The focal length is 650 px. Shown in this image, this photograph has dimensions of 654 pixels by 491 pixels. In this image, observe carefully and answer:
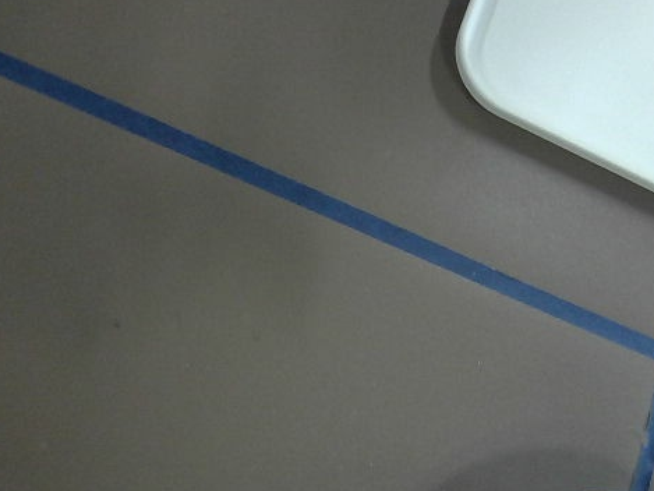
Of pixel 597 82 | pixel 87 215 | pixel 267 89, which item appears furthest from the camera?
pixel 597 82

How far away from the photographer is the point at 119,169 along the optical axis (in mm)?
282

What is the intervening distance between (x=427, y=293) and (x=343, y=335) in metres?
0.04

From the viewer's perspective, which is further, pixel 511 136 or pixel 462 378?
pixel 511 136

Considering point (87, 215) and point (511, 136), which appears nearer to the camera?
point (87, 215)

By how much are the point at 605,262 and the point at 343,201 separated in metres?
0.14

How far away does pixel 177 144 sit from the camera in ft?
0.94

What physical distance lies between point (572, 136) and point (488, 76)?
0.05 m

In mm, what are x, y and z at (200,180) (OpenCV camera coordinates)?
(-55, -28, 287)

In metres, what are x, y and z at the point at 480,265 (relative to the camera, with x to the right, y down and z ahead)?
(0.073, 0.010, 0.304)

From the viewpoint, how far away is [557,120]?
1.054 feet

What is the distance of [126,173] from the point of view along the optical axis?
28.2cm

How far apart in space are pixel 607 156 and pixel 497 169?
0.185ft

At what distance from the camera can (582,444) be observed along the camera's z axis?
0.30 metres

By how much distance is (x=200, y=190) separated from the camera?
0.940ft

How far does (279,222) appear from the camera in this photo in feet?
0.95

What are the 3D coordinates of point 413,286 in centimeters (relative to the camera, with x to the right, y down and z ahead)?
(4.0, 1.9, 29.6)

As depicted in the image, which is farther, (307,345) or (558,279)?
(558,279)

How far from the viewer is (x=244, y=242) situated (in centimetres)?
28.6

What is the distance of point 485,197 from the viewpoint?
31.1cm

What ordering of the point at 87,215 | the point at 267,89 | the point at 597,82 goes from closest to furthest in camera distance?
the point at 87,215 → the point at 267,89 → the point at 597,82

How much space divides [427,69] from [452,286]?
0.11m

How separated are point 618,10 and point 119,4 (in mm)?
250
